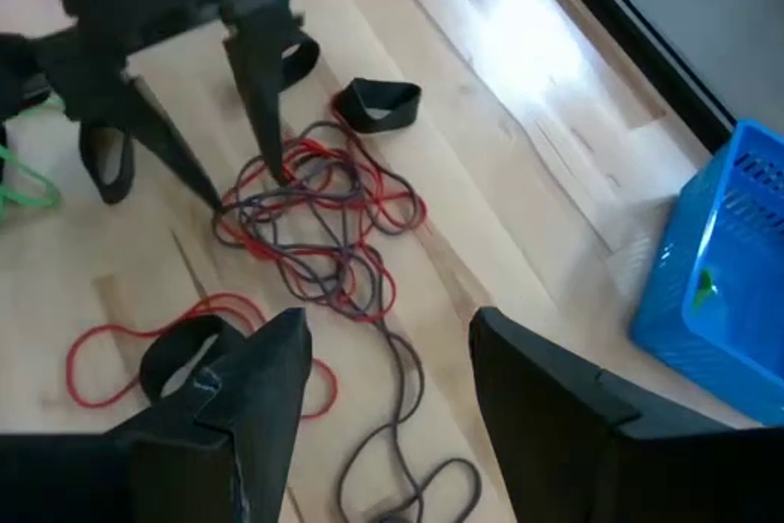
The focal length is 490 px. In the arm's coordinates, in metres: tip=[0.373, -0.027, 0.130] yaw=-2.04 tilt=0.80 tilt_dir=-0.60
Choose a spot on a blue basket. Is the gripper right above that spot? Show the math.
Blue basket: at (732, 319)
Where the gripper would land: (336, 408)
Offset right in the image ≈ 0.237 m
Offset up in the image ≈ 0.054 m
Image right, in the arm's axes = (cos(yaw), sin(yaw)) = (cos(-2.04), sin(-2.04)) = (-0.452, -0.892)
Image up, in the arm's axes = (-sin(yaw), cos(yaw)) = (0.892, -0.452)
Move = offset right · image right + offset up · image up = 0.237 · (-0.452, -0.892) + 0.054 · (0.892, -0.452) = (-0.059, -0.236) m
New position = tip + move = (0.373, -0.027) + (-0.059, -0.236) = (0.314, -0.263) m
Length of the move = √((-0.059)² + (-0.236)²) = 0.243 m
Lined up (within 0.02 m)? 0.243 ≥ 0.02, so no
